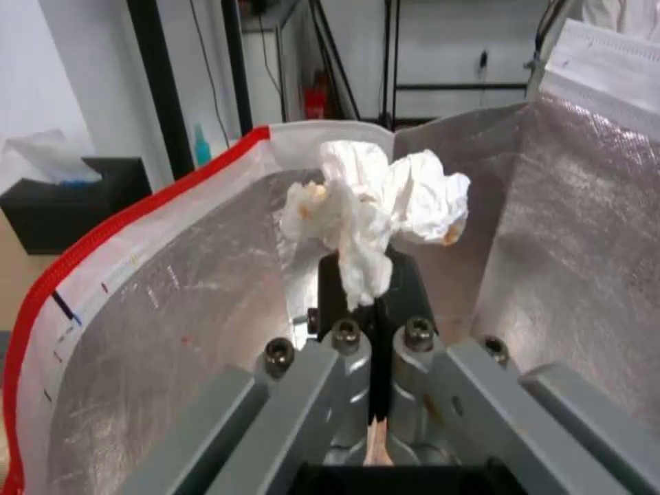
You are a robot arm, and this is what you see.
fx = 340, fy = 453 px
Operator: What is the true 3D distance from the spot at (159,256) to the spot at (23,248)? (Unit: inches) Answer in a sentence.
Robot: The spot at (159,256) and the spot at (23,248) sit about 26.5 in from each other.
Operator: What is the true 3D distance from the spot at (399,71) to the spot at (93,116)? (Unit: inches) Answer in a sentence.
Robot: The spot at (399,71) and the spot at (93,116) sit about 92.6 in from each other.
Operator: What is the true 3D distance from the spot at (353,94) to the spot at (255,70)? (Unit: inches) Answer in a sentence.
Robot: The spot at (353,94) and the spot at (255,70) sit about 49.3 in from each other.
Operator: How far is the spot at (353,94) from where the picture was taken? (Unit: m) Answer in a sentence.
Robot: The spot at (353,94) has a depth from the camera of 2.725 m.
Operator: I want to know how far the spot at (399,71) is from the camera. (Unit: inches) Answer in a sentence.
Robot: The camera is separated from the spot at (399,71) by 102.8 in.
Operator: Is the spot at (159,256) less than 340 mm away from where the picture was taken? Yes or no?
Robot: yes
